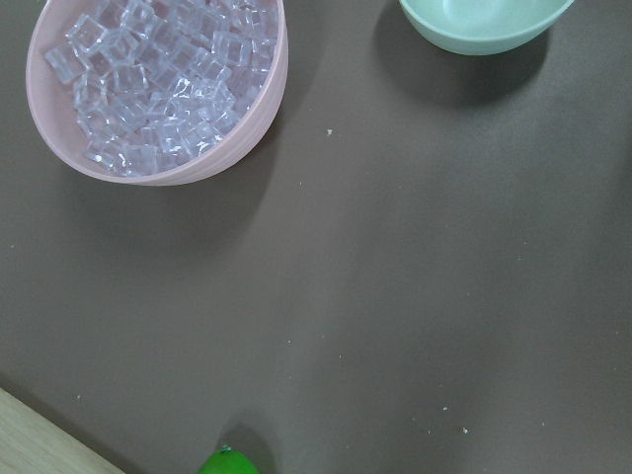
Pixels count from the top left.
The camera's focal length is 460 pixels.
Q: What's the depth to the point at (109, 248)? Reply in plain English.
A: The depth is 15.9 inches.
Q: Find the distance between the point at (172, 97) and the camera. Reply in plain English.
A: 14.4 inches, roughly.
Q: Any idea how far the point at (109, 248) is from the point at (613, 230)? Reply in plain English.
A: Somewhere around 15.8 inches.
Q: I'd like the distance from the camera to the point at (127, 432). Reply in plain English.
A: 14.7 inches, roughly.
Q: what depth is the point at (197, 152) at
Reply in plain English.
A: Close to 12.4 inches.
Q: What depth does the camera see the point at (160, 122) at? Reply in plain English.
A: Close to 14.0 inches.
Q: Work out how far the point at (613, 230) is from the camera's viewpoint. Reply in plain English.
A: Roughly 12.5 inches from the viewpoint.
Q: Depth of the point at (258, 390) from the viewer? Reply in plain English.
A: I'd say 13.9 inches.
